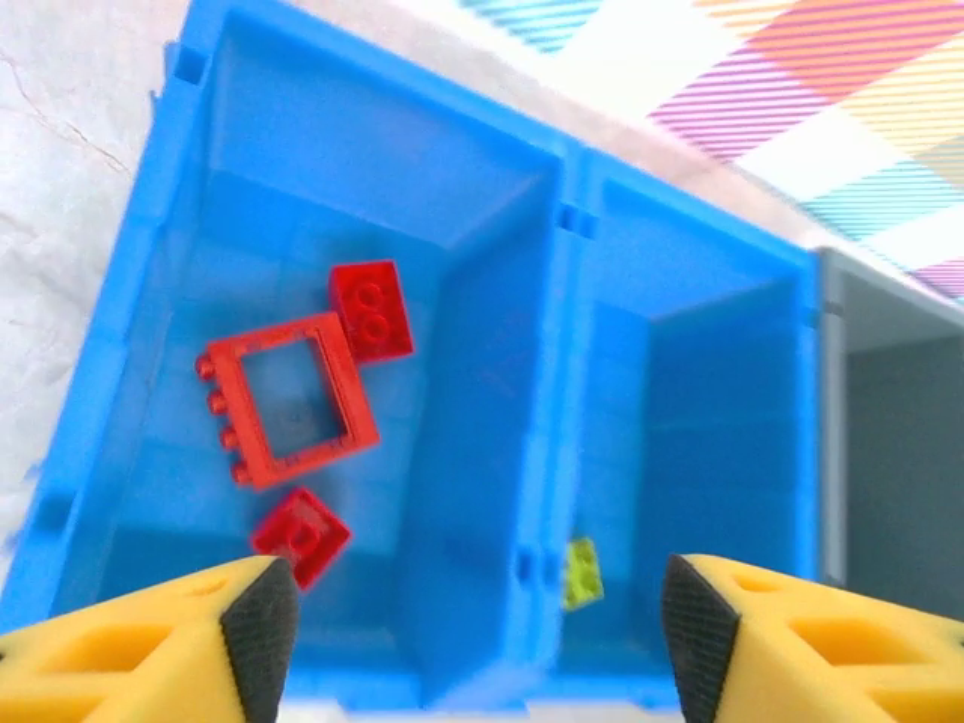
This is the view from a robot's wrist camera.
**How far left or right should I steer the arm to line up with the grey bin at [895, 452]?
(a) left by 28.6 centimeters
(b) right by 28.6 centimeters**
b

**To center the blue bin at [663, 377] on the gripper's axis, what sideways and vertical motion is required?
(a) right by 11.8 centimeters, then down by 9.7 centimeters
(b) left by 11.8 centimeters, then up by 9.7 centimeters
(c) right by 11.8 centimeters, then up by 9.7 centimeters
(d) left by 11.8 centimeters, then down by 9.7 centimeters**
a

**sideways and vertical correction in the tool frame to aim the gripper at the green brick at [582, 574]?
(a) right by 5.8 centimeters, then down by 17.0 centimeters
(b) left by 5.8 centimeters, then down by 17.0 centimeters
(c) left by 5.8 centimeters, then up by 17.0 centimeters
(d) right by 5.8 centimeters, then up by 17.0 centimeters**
a

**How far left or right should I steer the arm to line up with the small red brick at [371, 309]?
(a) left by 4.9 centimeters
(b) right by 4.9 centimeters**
a

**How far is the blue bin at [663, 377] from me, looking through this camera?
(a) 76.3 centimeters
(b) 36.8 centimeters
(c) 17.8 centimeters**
b

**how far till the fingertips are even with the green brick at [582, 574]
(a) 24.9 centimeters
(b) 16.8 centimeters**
b

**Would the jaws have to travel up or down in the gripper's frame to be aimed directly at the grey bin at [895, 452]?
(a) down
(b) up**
a

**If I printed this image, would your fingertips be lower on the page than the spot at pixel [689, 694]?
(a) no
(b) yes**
a

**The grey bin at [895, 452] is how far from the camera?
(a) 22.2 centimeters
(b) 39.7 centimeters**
b

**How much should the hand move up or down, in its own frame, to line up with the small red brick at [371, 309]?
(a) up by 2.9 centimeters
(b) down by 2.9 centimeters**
b

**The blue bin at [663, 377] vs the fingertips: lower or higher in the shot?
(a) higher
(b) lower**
a

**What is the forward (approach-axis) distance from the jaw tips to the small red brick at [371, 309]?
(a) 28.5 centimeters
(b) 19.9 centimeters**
b

